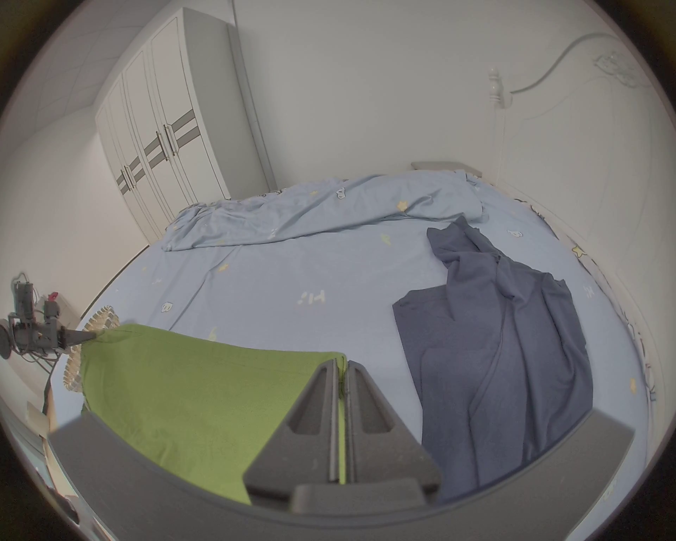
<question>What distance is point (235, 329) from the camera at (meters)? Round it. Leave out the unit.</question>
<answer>0.29</answer>
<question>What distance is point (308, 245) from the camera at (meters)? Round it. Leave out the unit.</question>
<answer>0.46</answer>
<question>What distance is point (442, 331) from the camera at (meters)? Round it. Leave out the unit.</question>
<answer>0.22</answer>
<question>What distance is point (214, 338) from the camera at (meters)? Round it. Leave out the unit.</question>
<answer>0.28</answer>
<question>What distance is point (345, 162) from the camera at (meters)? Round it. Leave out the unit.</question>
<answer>1.26</answer>
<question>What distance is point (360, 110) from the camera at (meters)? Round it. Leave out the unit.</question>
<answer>1.00</answer>
